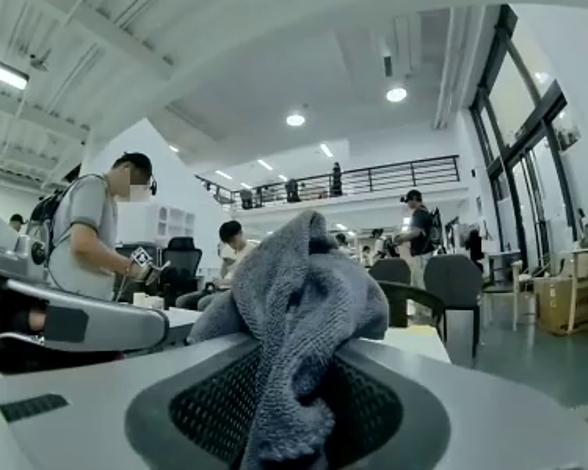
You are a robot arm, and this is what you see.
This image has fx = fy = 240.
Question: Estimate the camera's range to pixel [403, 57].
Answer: 411.0 centimetres.

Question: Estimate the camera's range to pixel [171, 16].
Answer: 129.5 centimetres.

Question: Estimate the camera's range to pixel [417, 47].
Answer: 380.5 centimetres.

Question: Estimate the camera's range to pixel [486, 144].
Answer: 422.6 centimetres.

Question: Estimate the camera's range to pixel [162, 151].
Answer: 388.3 centimetres.

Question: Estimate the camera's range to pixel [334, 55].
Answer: 424.0 centimetres.

